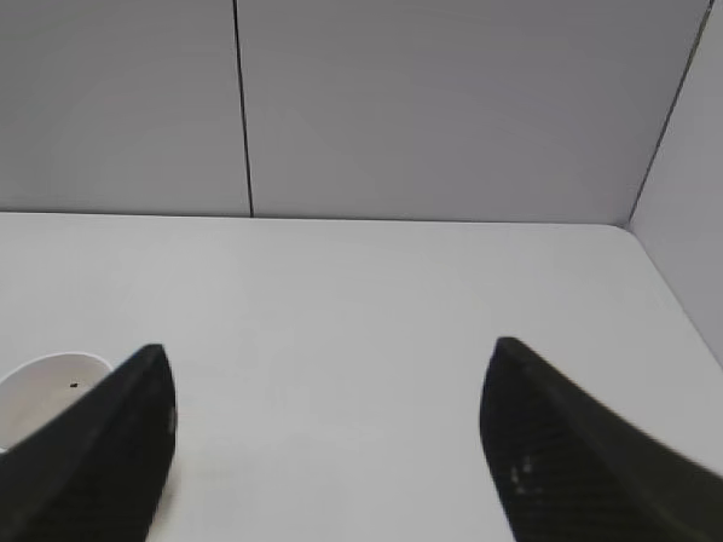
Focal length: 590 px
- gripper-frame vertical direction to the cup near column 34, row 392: Down.
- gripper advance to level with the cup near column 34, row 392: 0.187 metres.
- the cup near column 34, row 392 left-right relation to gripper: Left.
